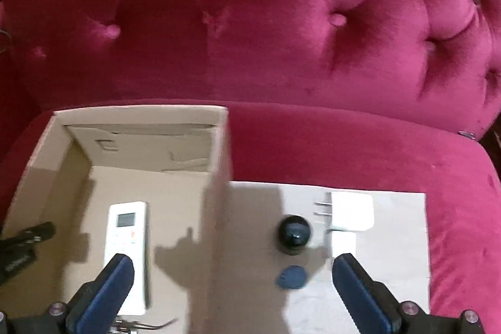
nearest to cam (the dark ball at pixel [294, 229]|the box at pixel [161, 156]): The dark ball
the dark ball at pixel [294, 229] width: 37 millimetres
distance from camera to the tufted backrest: 244 millimetres
